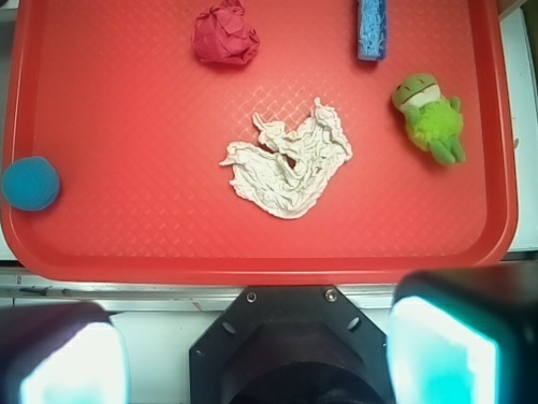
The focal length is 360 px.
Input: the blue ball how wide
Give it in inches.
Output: ~1.5 in
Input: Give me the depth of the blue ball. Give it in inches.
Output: ~9.7 in
